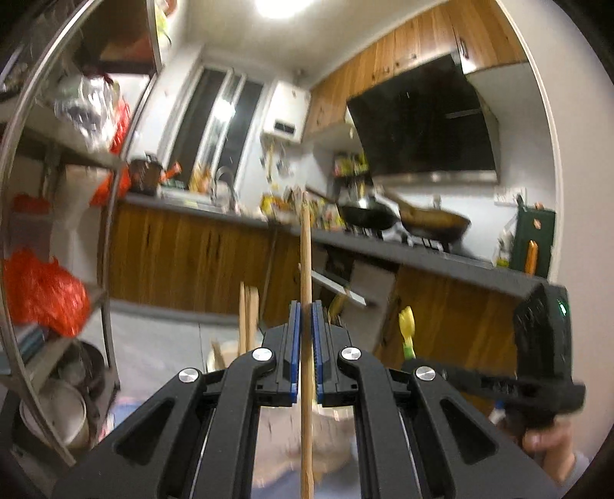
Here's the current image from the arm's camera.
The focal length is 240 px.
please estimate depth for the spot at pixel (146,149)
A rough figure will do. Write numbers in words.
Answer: One thousand four hundred thirty-two millimetres
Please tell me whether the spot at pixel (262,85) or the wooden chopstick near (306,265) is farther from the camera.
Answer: The spot at pixel (262,85)
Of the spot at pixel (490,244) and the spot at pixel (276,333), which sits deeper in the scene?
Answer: The spot at pixel (490,244)
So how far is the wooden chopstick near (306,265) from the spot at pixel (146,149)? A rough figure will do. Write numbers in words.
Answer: One thousand nine hundred sixty-six millimetres
